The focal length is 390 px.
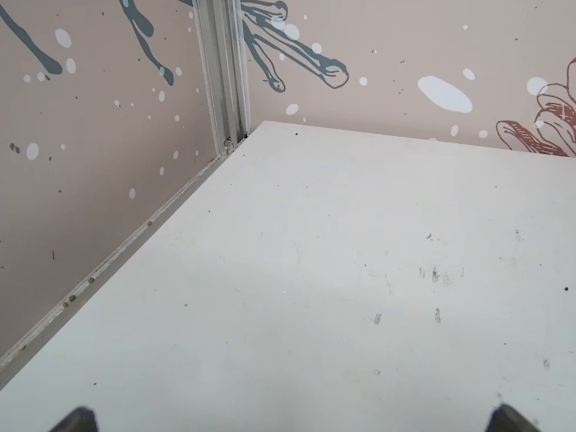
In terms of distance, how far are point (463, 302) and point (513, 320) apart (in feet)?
0.10

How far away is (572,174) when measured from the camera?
392 mm

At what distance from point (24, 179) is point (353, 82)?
0.36 metres

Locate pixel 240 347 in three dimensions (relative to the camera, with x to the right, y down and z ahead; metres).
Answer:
(-0.030, 0.078, 0.256)

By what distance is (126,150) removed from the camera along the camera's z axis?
1.313ft

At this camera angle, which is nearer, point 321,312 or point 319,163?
point 321,312

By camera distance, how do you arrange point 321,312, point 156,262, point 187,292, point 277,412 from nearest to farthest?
point 277,412 → point 321,312 → point 187,292 → point 156,262

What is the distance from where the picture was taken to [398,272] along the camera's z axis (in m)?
0.30

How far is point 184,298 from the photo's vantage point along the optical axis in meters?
0.29

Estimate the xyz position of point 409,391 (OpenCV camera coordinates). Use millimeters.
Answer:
(69, 93, 228)

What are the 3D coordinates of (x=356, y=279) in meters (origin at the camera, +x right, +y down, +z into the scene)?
(0.051, 0.044, 0.297)

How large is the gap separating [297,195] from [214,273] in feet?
0.39

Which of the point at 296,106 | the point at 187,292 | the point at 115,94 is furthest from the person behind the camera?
the point at 296,106

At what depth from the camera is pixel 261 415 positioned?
8.72 inches

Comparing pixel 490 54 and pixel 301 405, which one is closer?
pixel 301 405

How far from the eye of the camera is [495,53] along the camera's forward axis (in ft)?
1.35

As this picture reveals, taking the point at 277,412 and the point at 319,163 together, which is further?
the point at 319,163

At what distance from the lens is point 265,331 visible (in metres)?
0.27

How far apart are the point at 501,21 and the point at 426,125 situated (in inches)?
4.86

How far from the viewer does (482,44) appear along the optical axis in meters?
0.41

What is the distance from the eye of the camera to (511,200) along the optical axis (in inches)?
14.27

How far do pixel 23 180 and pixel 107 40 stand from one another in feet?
0.46

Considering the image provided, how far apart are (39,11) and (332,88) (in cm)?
31.4
